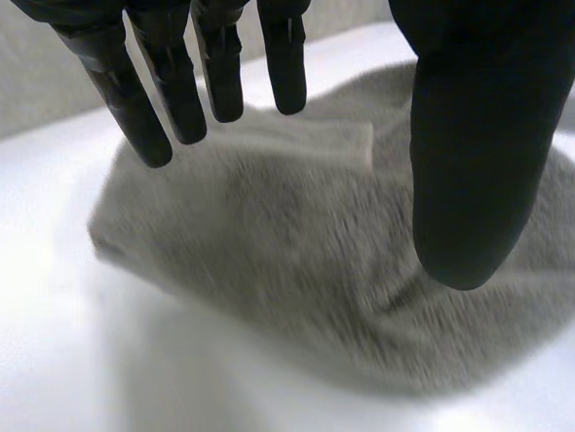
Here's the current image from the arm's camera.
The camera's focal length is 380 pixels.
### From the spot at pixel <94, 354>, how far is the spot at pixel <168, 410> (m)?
0.072 m

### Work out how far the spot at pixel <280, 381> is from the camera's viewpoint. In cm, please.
24.5 cm

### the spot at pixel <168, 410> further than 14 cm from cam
Yes

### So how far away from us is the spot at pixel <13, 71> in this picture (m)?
0.572 m

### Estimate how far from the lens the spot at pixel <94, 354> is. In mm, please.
265 mm

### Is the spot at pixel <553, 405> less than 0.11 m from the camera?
No

